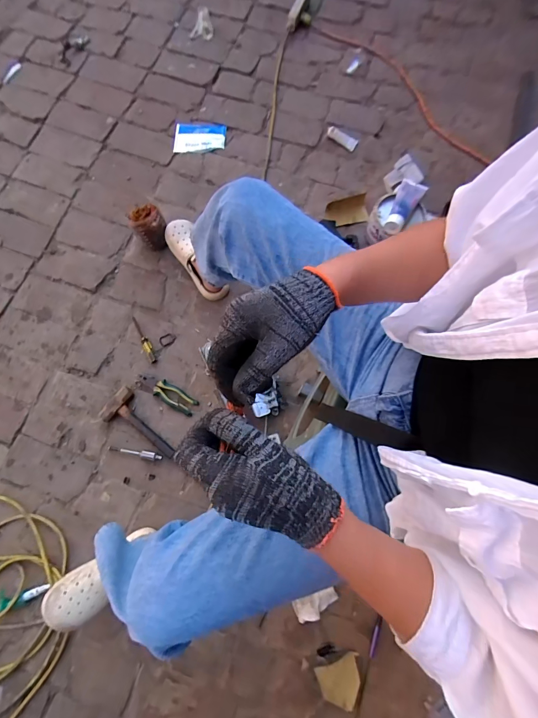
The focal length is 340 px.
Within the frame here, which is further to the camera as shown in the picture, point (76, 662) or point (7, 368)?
point (7, 368)

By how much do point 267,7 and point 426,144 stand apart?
837 millimetres

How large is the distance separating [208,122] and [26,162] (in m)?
0.632

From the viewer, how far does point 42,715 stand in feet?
2.514

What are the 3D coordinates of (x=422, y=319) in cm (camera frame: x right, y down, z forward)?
(15.8, -4.2, 35.0)

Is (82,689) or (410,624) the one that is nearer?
(410,624)

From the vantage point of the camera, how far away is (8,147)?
1.107m

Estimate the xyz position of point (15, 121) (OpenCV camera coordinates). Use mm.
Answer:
(-892, -837, 1136)

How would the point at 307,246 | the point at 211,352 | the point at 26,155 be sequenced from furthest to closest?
1. the point at 26,155
2. the point at 307,246
3. the point at 211,352

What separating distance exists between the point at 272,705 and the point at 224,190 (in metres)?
1.101

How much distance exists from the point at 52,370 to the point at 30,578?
0.523 m

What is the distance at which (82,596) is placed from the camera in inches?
27.67

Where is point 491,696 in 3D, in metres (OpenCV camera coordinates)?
(0.172, 0.260, 0.270)

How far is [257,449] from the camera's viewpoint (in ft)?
0.925

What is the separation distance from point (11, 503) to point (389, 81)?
1.782 metres

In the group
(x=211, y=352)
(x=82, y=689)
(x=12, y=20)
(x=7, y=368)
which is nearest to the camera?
(x=211, y=352)

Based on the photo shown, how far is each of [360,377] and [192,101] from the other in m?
1.188

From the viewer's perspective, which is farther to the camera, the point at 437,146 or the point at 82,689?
the point at 437,146

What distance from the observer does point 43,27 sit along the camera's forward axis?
1260 mm

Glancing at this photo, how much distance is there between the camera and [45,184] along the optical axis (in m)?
1.076

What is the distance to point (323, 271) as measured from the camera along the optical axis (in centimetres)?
29.3

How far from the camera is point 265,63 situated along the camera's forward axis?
118.8 centimetres

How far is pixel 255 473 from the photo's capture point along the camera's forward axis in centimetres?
26.6
